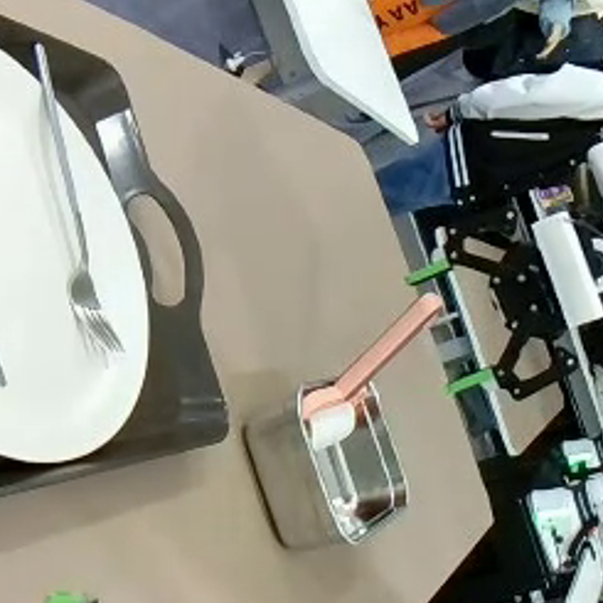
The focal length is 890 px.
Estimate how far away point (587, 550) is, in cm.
227.2
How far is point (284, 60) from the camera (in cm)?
131.9
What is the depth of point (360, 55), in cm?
157.3
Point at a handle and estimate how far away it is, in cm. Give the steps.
Pixel: (427, 306)
Edge pixels: (340, 393), (438, 296)
Apparent size = sqrt((438 - 340)**2 + (393 - 296)**2) = 138 px
Physical size ~ 10.8 cm
Distance = focal length * physical size / apparent size = 890 * 10.8 / 138 = 69.7 cm
